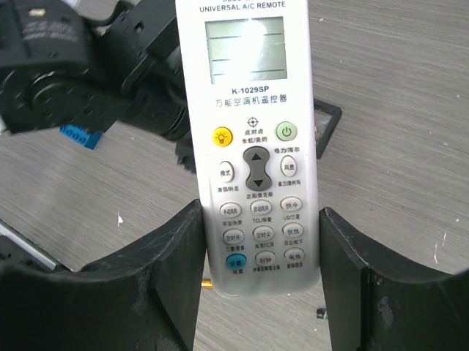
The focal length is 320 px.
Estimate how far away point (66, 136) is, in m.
0.53
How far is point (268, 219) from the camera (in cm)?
13.2
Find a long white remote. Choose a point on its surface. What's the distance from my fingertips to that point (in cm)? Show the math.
Where the fingertips would meet: at (264, 212), depth ~ 14.9 cm
Long white remote: at (244, 36), depth ~ 12.0 cm
Ahead = object depth - fingertip depth = 12.0 - 14.9 = -2.9 cm
Right of the fingertips ~ -0.7 cm
Down from the fingertips ~ -7.0 cm
Straight-line distance = sqrt(ahead**2 + right**2 + down**2) = sqrt((-2.9)**2 + (-0.7)**2 + (-7.0)**2) = 7.6 cm
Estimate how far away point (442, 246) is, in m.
0.35
